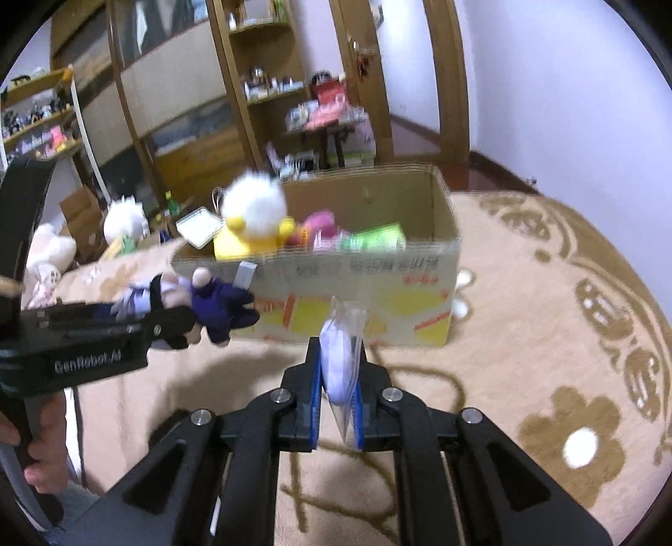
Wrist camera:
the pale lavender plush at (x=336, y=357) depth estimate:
93 millimetres.
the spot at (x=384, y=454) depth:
152 millimetres.
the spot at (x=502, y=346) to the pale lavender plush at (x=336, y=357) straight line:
178 millimetres.
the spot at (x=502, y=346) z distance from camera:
188 millimetres.
